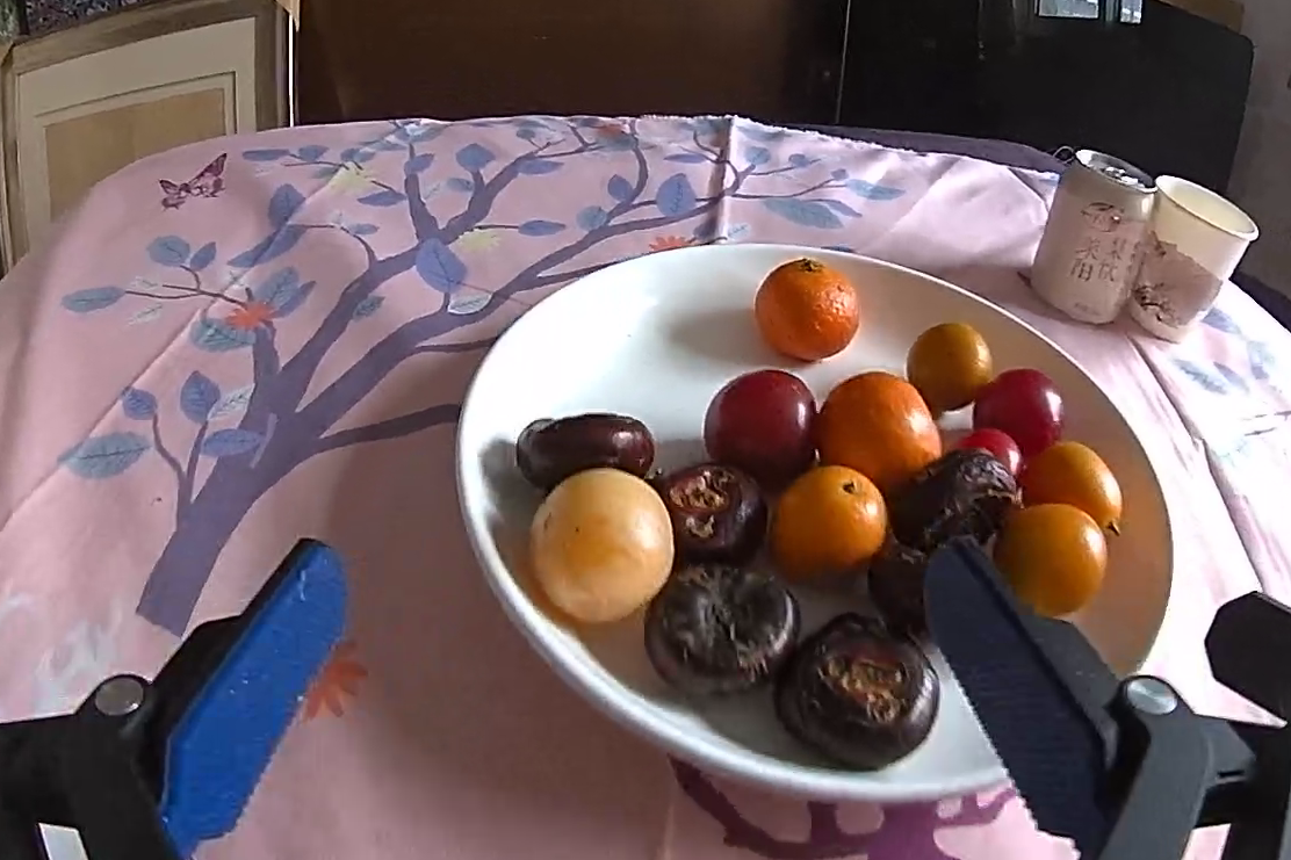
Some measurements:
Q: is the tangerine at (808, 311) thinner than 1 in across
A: nope
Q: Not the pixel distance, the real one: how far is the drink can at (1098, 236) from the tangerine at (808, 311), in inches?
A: 7.7 in
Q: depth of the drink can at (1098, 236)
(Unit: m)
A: 0.332 m
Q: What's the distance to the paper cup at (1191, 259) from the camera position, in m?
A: 0.314 m
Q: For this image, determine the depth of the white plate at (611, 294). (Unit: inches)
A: 11.8 in
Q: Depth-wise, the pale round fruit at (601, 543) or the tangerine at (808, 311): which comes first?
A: the pale round fruit
